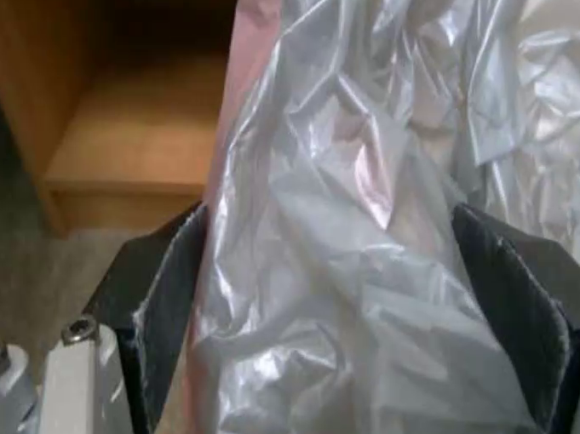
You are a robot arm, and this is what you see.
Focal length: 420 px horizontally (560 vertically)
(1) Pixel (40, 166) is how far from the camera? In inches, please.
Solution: 17.1
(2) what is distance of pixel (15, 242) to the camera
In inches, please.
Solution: 18.6
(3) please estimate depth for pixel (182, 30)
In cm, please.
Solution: 59.0
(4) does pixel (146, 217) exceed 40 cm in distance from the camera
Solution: Yep
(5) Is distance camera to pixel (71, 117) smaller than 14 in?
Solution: Nope
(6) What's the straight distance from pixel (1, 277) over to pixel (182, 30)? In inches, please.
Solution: 12.9
